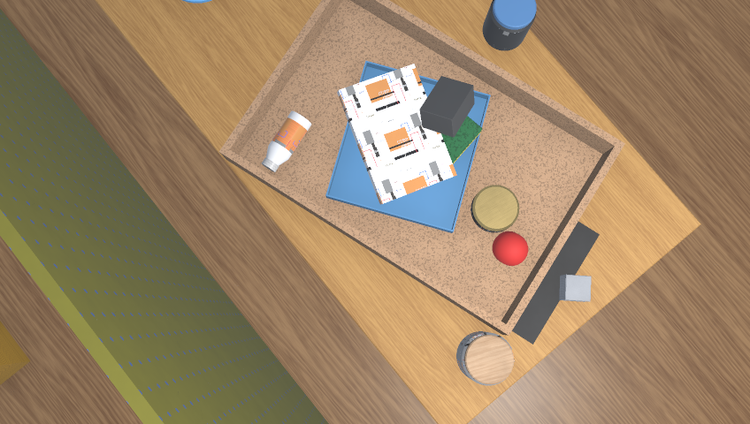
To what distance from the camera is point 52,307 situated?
218.9 cm

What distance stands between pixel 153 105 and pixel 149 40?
83.2 cm

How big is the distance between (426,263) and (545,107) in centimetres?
35.6

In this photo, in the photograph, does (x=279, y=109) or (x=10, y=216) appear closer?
(x=10, y=216)

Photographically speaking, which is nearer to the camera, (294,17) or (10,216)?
(10,216)

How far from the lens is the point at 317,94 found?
4.758 feet

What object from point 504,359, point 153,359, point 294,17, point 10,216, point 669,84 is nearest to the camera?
point 10,216

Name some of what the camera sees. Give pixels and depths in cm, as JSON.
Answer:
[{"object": "can", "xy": [494, 208], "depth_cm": 138.8}, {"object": "bottle", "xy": [286, 140], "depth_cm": 139.3}]

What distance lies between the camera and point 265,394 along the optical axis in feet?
5.433

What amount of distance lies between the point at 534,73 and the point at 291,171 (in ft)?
1.629

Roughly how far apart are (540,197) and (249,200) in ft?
3.438

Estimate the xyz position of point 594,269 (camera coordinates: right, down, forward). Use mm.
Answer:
(403, 106, 1412)

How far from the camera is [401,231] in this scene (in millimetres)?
1417

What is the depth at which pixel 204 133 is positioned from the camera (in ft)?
4.732

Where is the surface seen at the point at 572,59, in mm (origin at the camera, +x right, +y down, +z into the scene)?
(589, -455, 2292)

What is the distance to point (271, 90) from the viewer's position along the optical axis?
1.385 meters

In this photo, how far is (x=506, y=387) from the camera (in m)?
1.384

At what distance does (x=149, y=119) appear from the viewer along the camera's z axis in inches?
89.06
